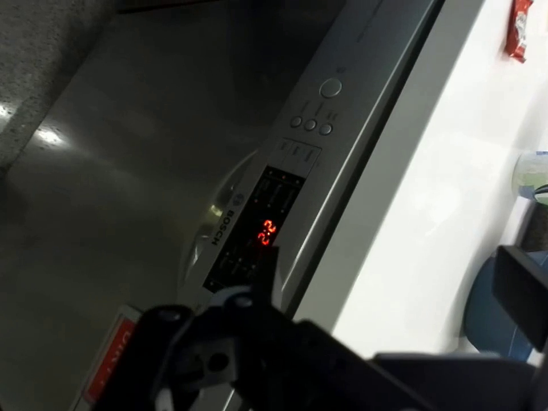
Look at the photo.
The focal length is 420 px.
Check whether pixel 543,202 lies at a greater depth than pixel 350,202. yes
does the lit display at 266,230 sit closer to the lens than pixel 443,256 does yes
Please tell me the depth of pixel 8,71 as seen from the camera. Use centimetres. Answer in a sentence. From the lens, pixel 8,71 is about 82 cm away.
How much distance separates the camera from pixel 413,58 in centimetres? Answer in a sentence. Looking through the camera, pixel 413,58 is about 37 cm away.
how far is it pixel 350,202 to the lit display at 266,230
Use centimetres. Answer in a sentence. In the real scene, pixel 350,202 and the lit display at 266,230 are separated by 8 cm, point to point.
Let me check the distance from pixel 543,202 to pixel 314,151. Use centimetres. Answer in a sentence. Between pixel 543,202 and pixel 314,151, the distance is 33 cm.
